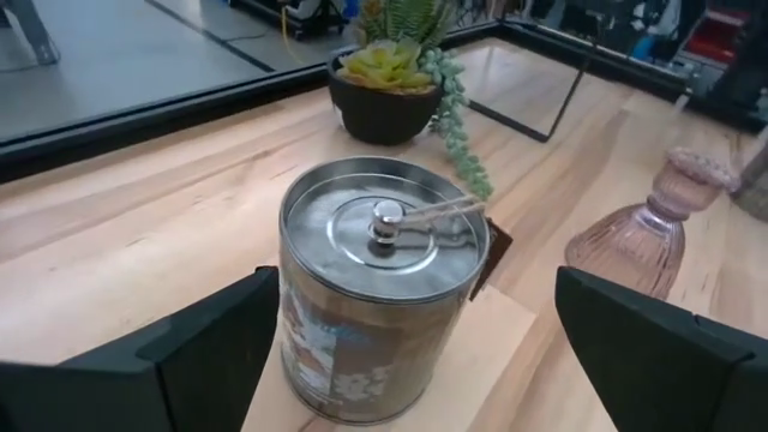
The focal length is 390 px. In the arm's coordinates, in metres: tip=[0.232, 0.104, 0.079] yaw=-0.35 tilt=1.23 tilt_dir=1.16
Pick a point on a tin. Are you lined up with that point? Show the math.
Tin: pixel (383, 288)
Where the gripper would land if lowered straight down: (390, 379)
Gap right in the picture ~ -0.009 m
Gap up in the picture ~ 0.010 m
Picture right, in the arm's axes = (cos(yaw), sin(yaw)) = (cos(-0.35), sin(-0.35)) = (0.939, -0.343)
Picture up, in the arm's axes = (-sin(yaw), cos(yaw)) = (0.343, 0.939)
Move = gap right * picture right + gap up * picture up = -0.009 * (0.939, -0.343) + 0.010 * (0.343, 0.939) = (-0.005, 0.012) m
Target = tip + move = (0.232, 0.104) + (-0.005, 0.012) = (0.227, 0.116) m
Distance to move = sqrt((-0.005)**2 + 0.012**2) = 0.013 m
Lined up (within 0.02 m)? 0.013 < 0.02, so yes
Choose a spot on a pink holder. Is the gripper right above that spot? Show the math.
Pink holder: pixel (630, 228)
Where the gripper would land if lowered straight down: (390, 379)
Gap right in the picture ~ 0.154 m
Gap up in the picture ~ 0.113 m
Picture right, in the arm's axes = (cos(yaw), sin(yaw)) = (cos(-0.35), sin(-0.35)) = (0.939, -0.343)
Picture up, in the arm's axes = (-sin(yaw), cos(yaw)) = (0.343, 0.939)
Move = gap right * picture right + gap up * picture up = 0.154 * (0.939, -0.343) + 0.113 * (0.343, 0.939) = (0.183, 0.053) m
Target = tip + move = (0.232, 0.104) + (0.183, 0.053) = (0.415, 0.157) m
Distance to move = sqrt(0.183**2 + 0.053**2) = 0.191 m
Lined up (within 0.02 m)? 0.191 >= 0.02, so no
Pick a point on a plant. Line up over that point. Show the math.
Plant: pixel (390, 72)
Where the gripper would land if lowered straight down: (390, 379)
Gap right in the picture ~ -0.005 m
Gap up in the picture ~ 0.225 m
Picture right, in the arm's axes = (cos(yaw), sin(yaw)) = (cos(-0.35), sin(-0.35)) = (0.939, -0.343)
Picture up, in the arm's axes = (-sin(yaw), cos(yaw)) = (0.343, 0.939)
Move = gap right * picture right + gap up * picture up = -0.005 * (0.939, -0.343) + 0.225 * (0.343, 0.939) = (0.072, 0.213) m
Target = tip + move = (0.232, 0.104) + (0.072, 0.213) = (0.304, 0.317) m
Distance to move = sqrt(0.072**2 + 0.213**2) = 0.225 m
Lined up before the move (within 0.02 m)? 0.225 >= 0.02, so no
